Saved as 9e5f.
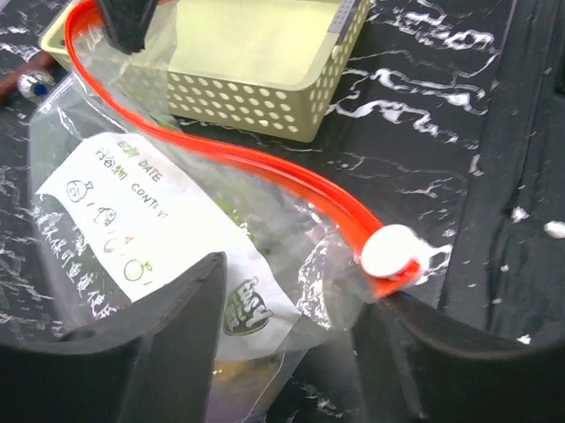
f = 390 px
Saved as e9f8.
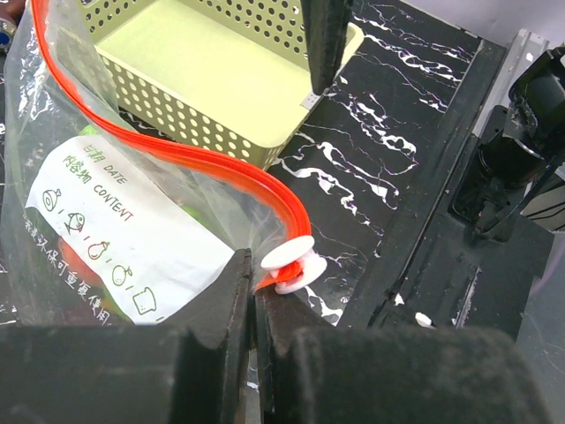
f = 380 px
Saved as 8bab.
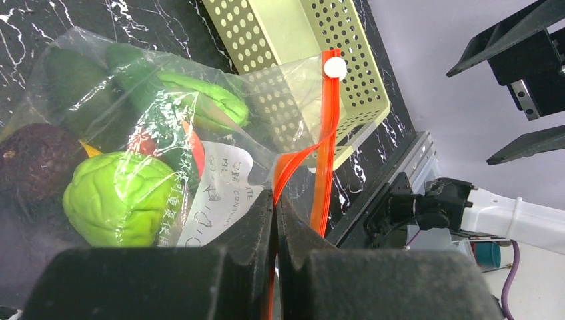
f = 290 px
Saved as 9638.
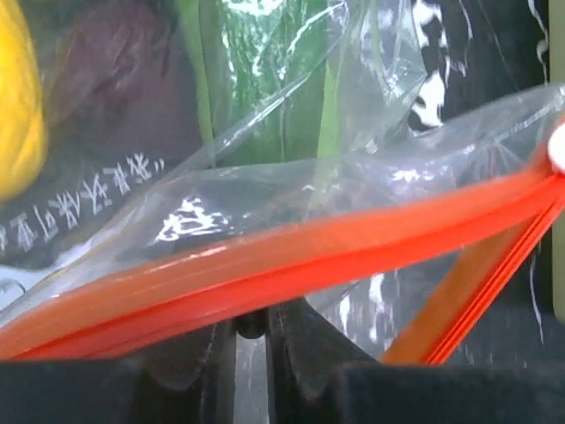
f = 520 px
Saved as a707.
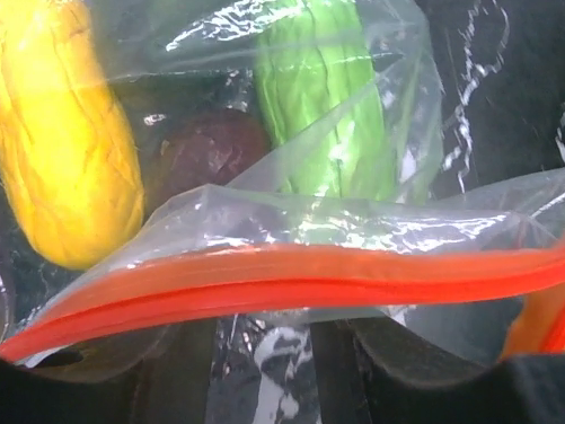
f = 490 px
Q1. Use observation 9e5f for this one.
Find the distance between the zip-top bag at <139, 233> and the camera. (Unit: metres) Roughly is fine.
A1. approx. 0.16 m

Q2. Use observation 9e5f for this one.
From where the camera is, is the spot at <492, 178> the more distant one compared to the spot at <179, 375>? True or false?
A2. true

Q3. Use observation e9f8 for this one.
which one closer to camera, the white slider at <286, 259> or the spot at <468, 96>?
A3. the white slider at <286, 259>

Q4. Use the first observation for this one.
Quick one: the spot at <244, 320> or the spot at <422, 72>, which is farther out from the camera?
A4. the spot at <422, 72>

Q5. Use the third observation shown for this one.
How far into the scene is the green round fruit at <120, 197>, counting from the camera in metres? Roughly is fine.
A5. approx. 0.18 m

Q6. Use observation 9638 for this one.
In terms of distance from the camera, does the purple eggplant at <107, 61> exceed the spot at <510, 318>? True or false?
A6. false

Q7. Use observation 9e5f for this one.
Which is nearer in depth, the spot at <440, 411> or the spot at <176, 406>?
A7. the spot at <440, 411>

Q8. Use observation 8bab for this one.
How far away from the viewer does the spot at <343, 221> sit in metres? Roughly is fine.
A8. approx. 0.51 m

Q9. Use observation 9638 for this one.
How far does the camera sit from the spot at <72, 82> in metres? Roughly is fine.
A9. approx. 0.18 m

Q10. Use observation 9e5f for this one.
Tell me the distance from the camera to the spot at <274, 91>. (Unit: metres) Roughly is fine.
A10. approx. 0.31 m

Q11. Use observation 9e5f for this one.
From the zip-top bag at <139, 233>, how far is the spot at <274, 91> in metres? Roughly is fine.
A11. approx. 0.19 m

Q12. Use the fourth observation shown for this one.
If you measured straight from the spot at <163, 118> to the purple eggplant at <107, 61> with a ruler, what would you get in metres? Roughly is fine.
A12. approx. 0.03 m

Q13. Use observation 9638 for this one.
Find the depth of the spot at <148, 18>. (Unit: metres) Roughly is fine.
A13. approx. 0.19 m

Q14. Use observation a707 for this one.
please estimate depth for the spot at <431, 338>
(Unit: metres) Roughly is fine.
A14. approx. 0.20 m

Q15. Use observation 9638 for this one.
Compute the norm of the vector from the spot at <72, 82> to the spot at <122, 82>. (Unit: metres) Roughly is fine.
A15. approx. 0.02 m

